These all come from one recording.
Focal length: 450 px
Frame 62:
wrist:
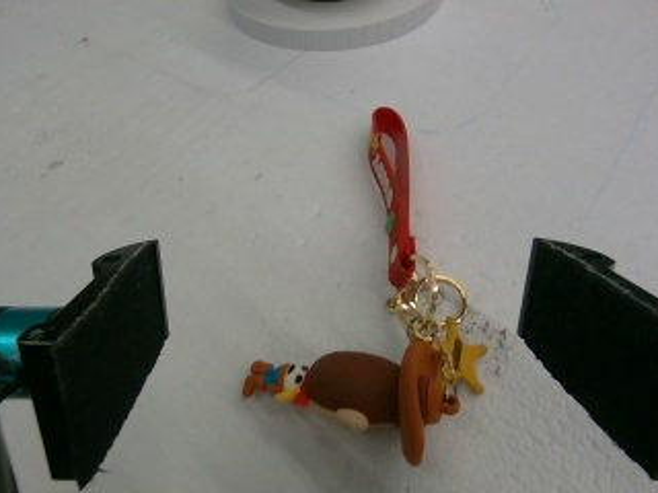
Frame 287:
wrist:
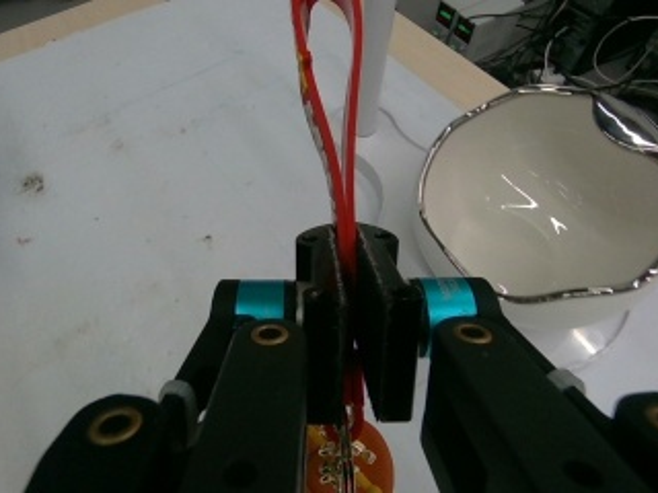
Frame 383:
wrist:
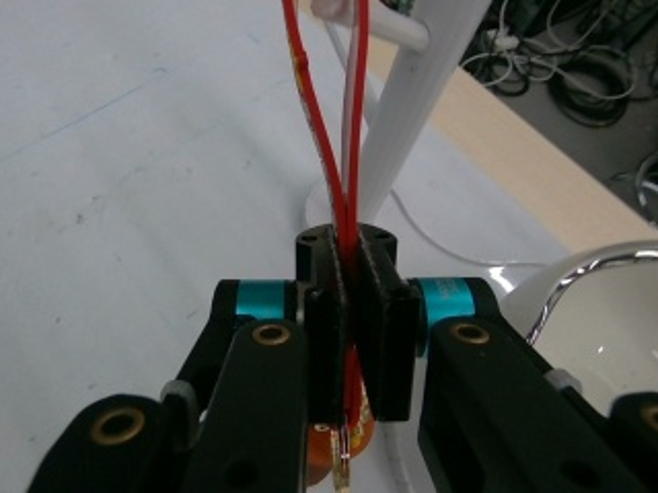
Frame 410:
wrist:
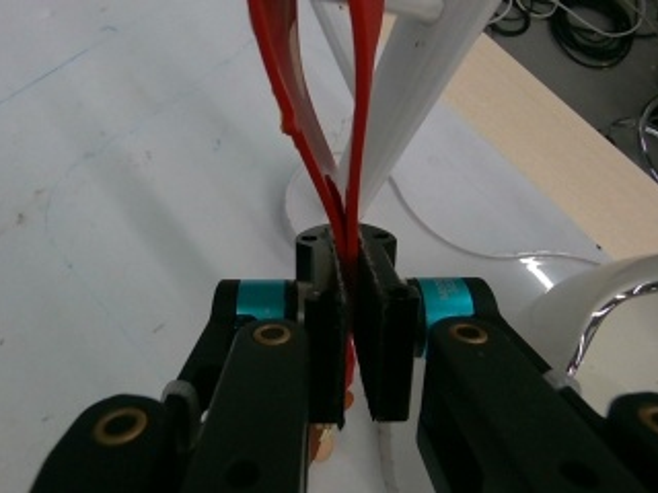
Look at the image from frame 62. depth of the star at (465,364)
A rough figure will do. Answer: 17 cm
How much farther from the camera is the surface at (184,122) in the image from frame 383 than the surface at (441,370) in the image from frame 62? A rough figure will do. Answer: 11 cm
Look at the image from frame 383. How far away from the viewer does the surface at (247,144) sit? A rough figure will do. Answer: 26 cm
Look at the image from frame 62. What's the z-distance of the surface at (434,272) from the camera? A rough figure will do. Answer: 20 cm
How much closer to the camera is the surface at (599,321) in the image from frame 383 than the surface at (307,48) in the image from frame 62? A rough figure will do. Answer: 12 cm
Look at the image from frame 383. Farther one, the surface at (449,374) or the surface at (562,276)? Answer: The surface at (562,276)
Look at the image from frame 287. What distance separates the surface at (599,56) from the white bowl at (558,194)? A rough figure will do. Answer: 139 cm
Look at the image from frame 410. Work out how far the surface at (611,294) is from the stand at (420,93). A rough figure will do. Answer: 8 cm
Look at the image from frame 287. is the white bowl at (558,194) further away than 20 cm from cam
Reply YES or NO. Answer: YES
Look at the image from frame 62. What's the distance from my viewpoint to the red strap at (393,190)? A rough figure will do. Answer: 21 cm
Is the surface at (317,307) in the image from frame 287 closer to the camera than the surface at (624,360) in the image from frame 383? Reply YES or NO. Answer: YES
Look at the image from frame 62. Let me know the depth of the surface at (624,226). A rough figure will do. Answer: 21 cm
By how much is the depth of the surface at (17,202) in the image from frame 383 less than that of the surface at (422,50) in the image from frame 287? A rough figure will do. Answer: 20 cm
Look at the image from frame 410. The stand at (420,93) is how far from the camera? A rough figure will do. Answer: 12 cm
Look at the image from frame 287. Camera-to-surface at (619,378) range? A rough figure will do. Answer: 28 cm
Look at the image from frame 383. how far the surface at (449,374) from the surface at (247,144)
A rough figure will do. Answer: 22 cm
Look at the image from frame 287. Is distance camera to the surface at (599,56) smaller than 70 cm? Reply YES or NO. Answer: NO
